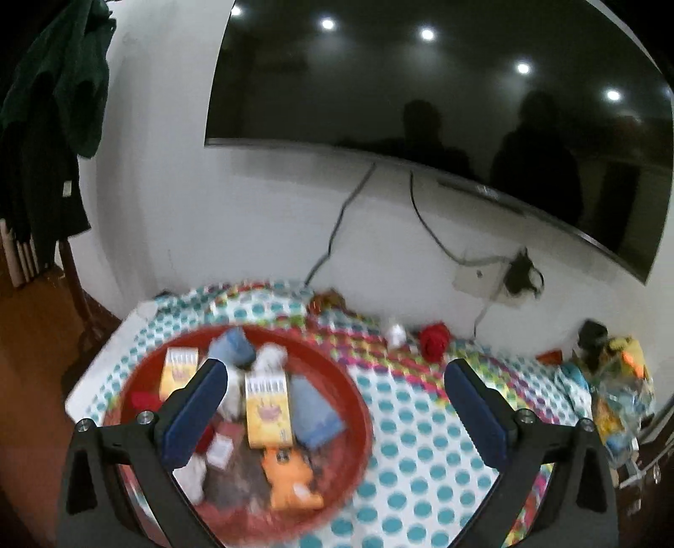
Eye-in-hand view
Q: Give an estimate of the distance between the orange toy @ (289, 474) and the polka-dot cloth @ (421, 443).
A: approximately 19.5cm
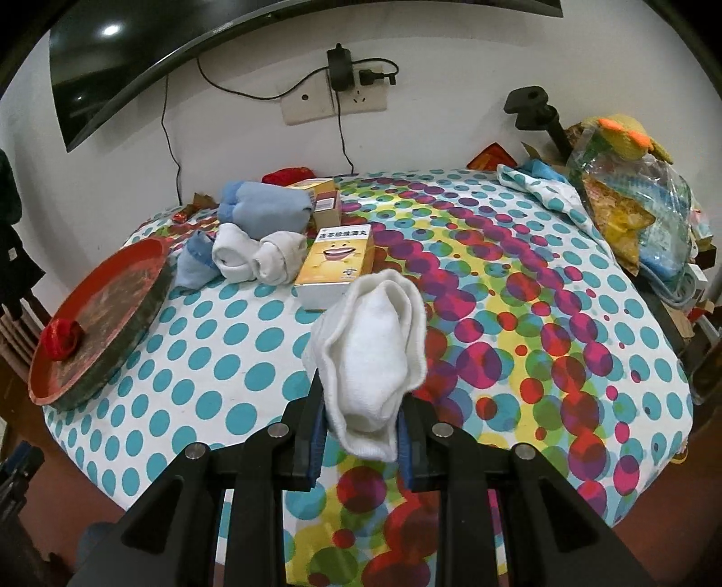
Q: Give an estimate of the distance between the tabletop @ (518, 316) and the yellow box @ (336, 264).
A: approximately 14.9cm
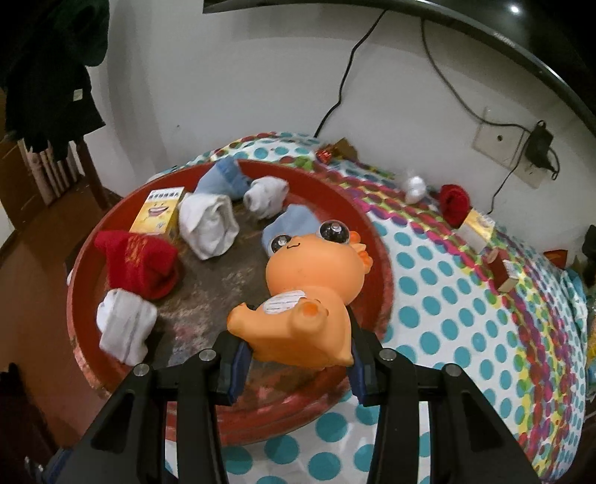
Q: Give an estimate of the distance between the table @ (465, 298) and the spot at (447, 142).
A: approximately 27.3cm
